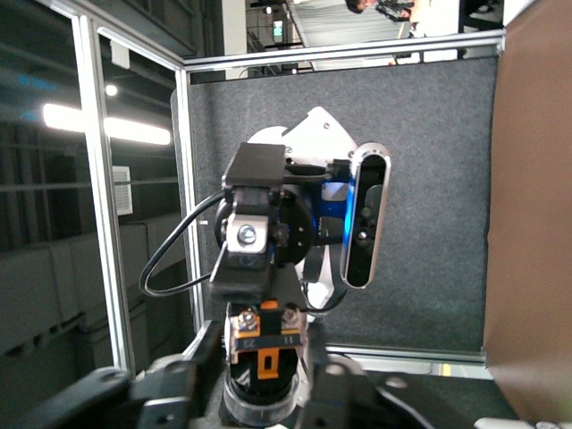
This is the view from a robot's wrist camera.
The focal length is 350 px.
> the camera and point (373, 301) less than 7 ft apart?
yes
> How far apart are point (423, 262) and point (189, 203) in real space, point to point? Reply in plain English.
Between point (423, 262) and point (189, 203), the distance is 3.2 ft.
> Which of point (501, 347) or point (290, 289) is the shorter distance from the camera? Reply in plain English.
Looking at point (501, 347) and point (290, 289), what sits nearer the lens is point (290, 289).
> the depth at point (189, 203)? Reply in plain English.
Measured from the camera, point (189, 203) is 4.8 ft away.
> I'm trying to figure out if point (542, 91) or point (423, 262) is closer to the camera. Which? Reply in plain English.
Comparing point (542, 91) with point (423, 262), the nearer to the camera is point (542, 91).
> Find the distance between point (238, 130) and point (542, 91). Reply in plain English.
distance from point (238, 130) to point (542, 91) is roughly 3.4 ft
